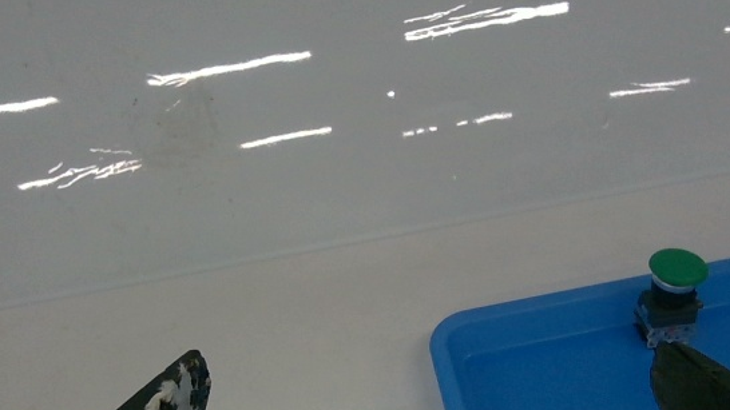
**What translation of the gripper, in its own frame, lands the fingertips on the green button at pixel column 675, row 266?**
You'd move 202 mm right, 141 mm down and 251 mm forward.

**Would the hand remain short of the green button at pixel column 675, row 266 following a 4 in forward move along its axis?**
yep

